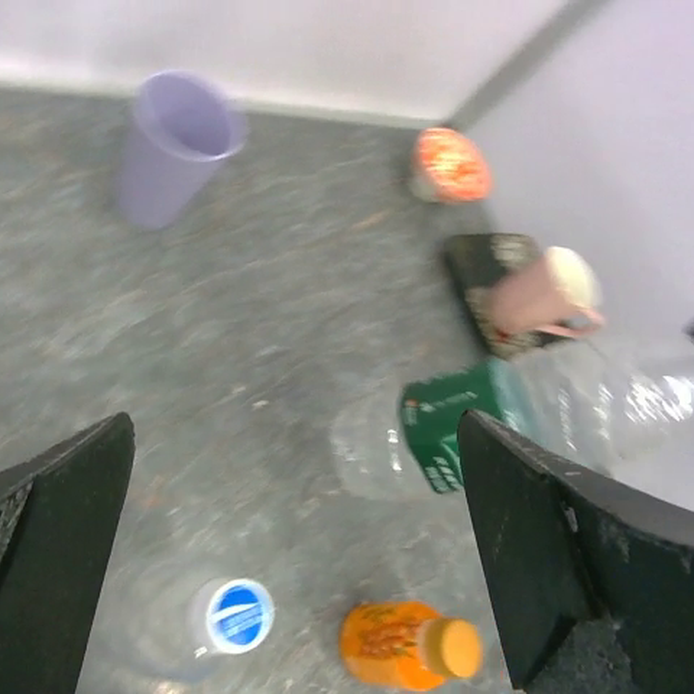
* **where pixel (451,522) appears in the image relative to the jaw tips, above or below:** Below.
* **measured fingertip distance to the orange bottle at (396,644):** 35.4 centimeters.
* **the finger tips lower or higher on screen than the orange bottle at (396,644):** Higher.
